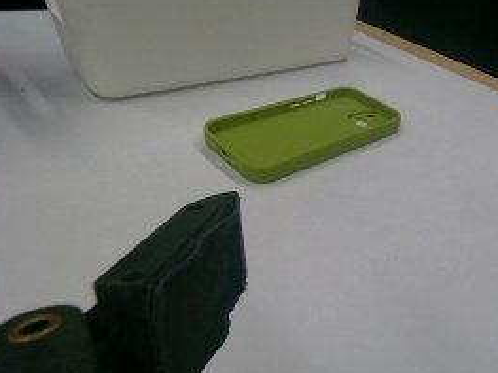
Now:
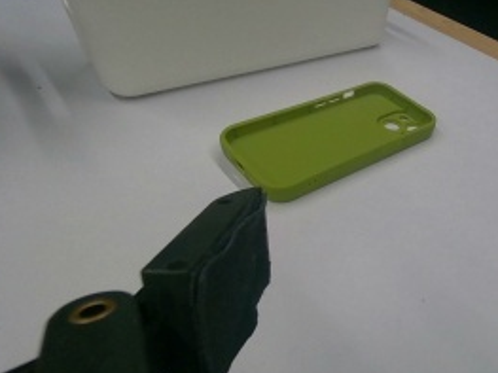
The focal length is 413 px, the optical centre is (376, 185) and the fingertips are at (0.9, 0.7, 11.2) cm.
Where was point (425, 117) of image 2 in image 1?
[391, 115]
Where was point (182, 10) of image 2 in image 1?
[167, 17]
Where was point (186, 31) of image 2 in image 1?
[170, 37]
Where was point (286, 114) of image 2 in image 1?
[264, 111]
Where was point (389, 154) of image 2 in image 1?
[360, 144]
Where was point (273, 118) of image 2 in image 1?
[252, 114]
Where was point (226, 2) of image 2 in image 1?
[208, 13]
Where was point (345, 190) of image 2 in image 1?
[321, 173]
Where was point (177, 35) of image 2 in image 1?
[161, 40]
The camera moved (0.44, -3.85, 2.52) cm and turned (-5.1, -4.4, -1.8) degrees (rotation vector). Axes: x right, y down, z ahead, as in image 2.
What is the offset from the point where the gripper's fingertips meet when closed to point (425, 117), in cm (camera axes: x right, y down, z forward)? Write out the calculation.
Match in image 1: (391, 115)
Lens distortion: small
Corrected for the turn = (391, 115) rotated by (5.1, 4.4, 1.8) degrees = (426, 77)
Shift in y = 77 - 117 = -40 px
Pixels from centre = 77 - 185 = -108 px
Depth = (focal length × move down - pixels from centre × move ahead) / shift = (413 × (-3.85) - (-108) × 2.52) / (-40) = (-1590.05 - (-272.16)) / (-40) = -1317.89 / (-40) = 32.9 cm
Right of the camera = (x - centre x) × depth / focal length = (425 - 376) × 32.9 / 413 = 3.9 cm
Down from the camera = (y - centre y) × depth / focal length = (117 - 185) × 32.9 / 413 = -5.4 cm
Offset = (right, down, depth) - fingertips = (3.9, -5.4, 32.9) - (0.9, 0.7, 11.2) = (3.0, -6.1, 21.7) cm
Between the fingers? no
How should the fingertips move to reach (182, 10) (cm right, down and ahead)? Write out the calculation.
Match in image 1: (167, 17)
Lens distortion: small
Corrected for the turn = (167, 17) rotated by (5.1, 4.4, 1.8) degrees = (204, -27)
Shift in y = -27 - 10 = -37 px
Pixels from centre = -27 - 185 = -212 px
Depth = (focal length × move down - pixels from centre × move ahead) / shift = (413 × (-3.85) - (-212) × 2.52) / (-37) = (-1590.05 - (-534.24)) / (-37) = -1055.81 / (-37) = 28.5 cm
Right of the camera = (x - centre x) × depth / focal length = (182 - 376) × 28.5 / 413 = -13.4 cm
Down from the camera = (y - centre y) × depth / focal length = (10 - 185) × 28.5 / 413 = -12.1 cm
Offset = (right, down, depth) - fingertips = (-13.4, -12.1, 28.5) - (0.9, 0.7, 11.2) = (-14.3, -12.8, 17.3) cm
Between the fingers? no
